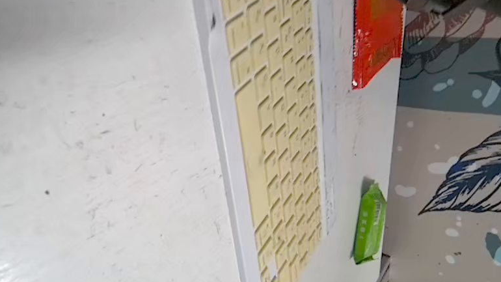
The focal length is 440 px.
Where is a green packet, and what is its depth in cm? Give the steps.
Position in the image: (369, 223)
Edges: (365, 261), (375, 181)
Apparent span = sqrt((375 - 365)^2 + (261 - 181)^2) = 81 px
True span: about 8.2 cm
Distance = focal length * true span / apparent span = 440 * 8.2 / 81 = 44.5 cm
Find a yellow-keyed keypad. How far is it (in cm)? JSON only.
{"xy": [272, 116], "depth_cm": 26.9}
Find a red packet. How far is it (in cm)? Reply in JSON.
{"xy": [375, 32], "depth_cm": 37.6}
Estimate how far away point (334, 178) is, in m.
0.38
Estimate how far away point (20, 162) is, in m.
0.14
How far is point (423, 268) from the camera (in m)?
0.64
